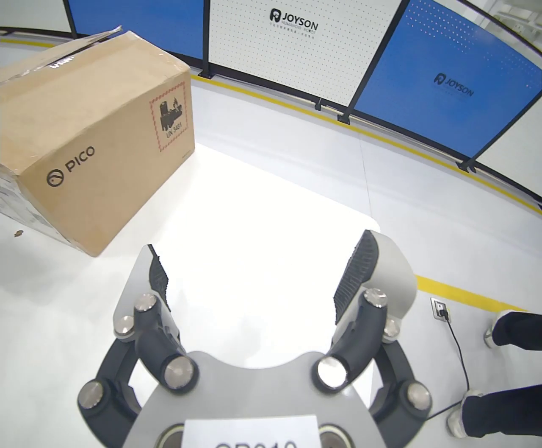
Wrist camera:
> Work out which of the spot at pixel (x=82, y=376) and the spot at pixel (x=455, y=196) is closer to the camera. Answer in a sentence.
I'd say the spot at pixel (x=82, y=376).
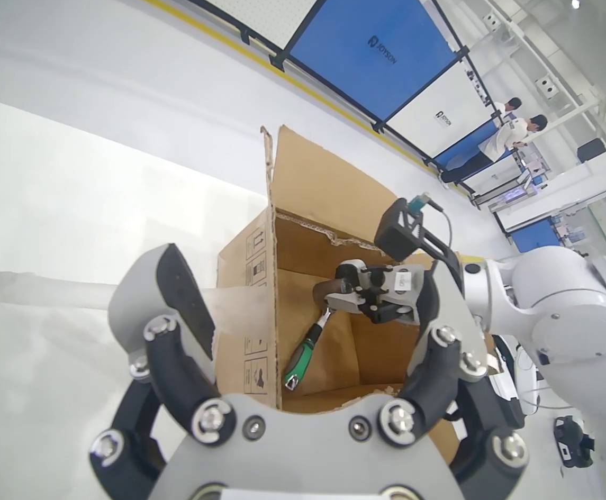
> Work out which of the spot at pixel (x=550, y=241) and the green-handled ratchet at (x=308, y=350) is closer to the camera. Answer in a sentence.
I'd say the green-handled ratchet at (x=308, y=350).
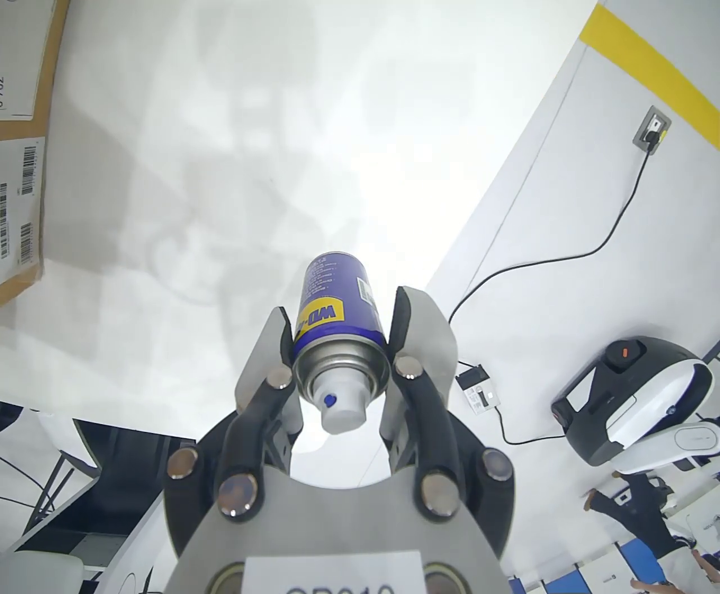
> Work out which of the blue spray can at (x=332, y=286) and the spot at pixel (x=87, y=520) is closer to the camera. Answer in a sentence.
I'd say the blue spray can at (x=332, y=286).
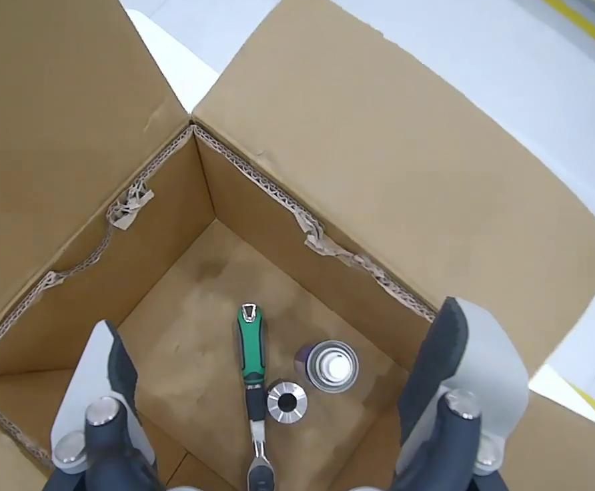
> Work out which of the spot at pixel (x=479, y=195) and the green-handled ratchet wrench at (x=251, y=395) is closer to the camera. Answer in a sentence.
I'd say the spot at pixel (x=479, y=195).
